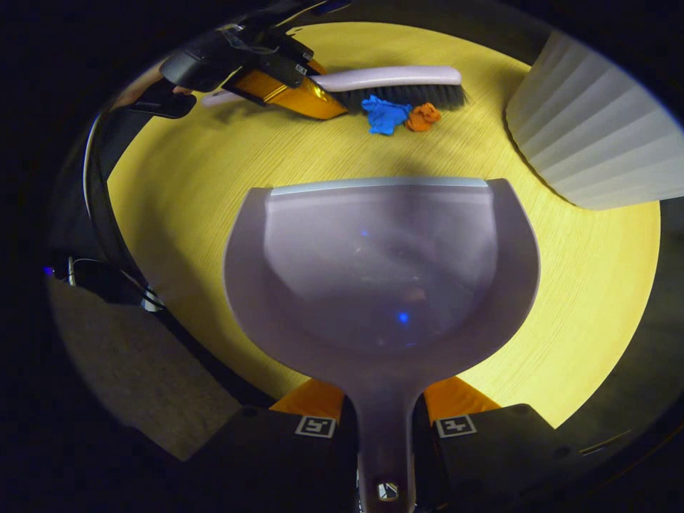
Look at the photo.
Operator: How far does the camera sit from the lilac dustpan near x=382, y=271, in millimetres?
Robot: 159 millimetres
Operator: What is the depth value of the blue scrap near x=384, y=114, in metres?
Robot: 0.172 metres
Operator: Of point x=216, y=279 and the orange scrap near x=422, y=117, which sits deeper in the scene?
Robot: point x=216, y=279
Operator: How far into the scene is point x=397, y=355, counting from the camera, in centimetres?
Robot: 12.9 centimetres
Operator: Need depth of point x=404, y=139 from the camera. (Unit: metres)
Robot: 0.182 metres
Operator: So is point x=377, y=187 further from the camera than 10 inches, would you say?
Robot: no
